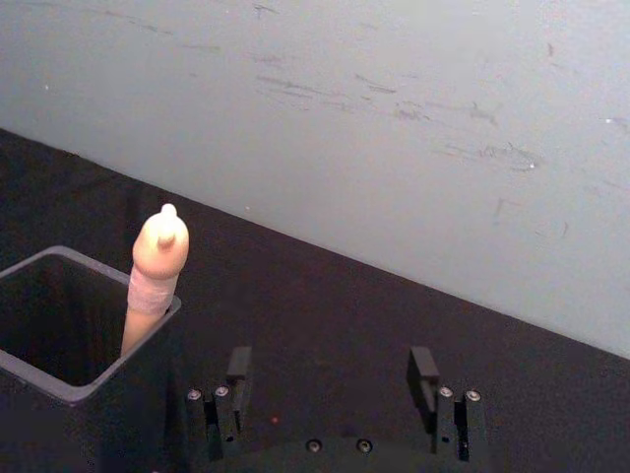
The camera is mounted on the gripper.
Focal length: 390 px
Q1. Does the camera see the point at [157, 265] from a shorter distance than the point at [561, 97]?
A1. yes

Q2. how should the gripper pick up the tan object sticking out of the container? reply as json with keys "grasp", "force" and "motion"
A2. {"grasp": "close the fingers around the part above the container's rim", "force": "gentle at first, since the material isn't clear", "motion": "lift it along its length until it clears the rim"}

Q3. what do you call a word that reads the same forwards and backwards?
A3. it's called a palindrome, like "level".

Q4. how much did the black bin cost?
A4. i can't tell what the bin cost from a photo.

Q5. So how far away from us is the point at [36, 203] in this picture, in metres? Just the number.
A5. 0.387

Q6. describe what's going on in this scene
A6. a black open-topped container sits on a dark surface at the left, with a tan, rounded-tipped object sticking up out of it. behind it is a grey wall with scuff marks, and the two dark fingers of a gripper are open at the bottom of the view.

